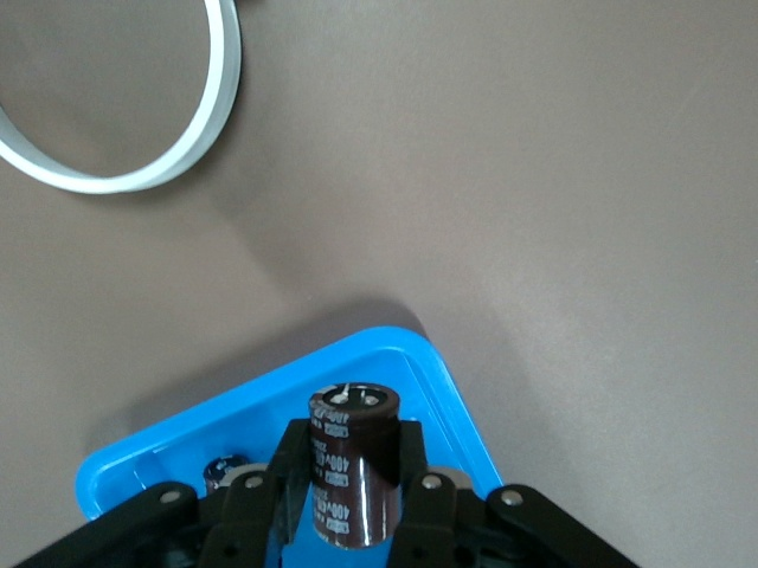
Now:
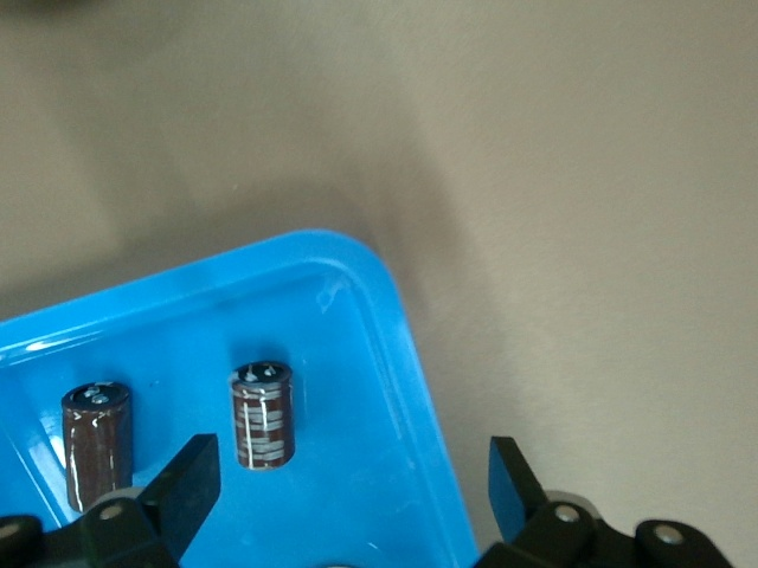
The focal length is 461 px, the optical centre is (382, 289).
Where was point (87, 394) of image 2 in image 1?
[218, 467]
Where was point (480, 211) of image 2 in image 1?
[493, 287]
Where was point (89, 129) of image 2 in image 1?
[196, 273]
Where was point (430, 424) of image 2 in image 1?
[482, 453]
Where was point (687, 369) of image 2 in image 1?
[676, 379]
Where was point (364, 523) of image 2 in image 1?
hidden
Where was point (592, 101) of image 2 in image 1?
[562, 196]
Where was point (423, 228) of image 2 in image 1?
[452, 306]
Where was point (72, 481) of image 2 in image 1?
hidden
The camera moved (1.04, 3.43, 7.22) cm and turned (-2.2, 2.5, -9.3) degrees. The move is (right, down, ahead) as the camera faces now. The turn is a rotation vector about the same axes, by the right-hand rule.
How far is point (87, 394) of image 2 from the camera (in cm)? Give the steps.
In image 1: (218, 467)
Lens distortion: small
With the camera's turn undone = (218, 467) rotated by (2.2, -2.5, 9.3) degrees = (172, 420)
Shift in x = 172 - 87 = 85 px
Pixels from centre = 172 - 382 = -210 px
Depth = (focal length * move right - pixels from centre * move ahead) / shift = (461 * 1.04 - (-210) * 7.22) / 85 = (479.44 - (-1516.2)) / 85 = 1995.64 / 85 = 23.5 cm
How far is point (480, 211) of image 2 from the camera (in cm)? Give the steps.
In image 1: (493, 287)
Lens distortion: small
With the camera's turn undone = (493, 287) rotated by (2.2, -2.5, 9.3) degrees = (472, 286)
Shift in y = 286 - 211 = 75 px
Pixels from centre = 286 - 289 = -3 px
Depth = (focal length * move down - pixels from centre * move ahead) / shift = (461 * 3.43 - (-3) * 7.22) / 75 = (1581.23 - (-21.66)) / 75 = 1602.89 / 75 = 21.4 cm
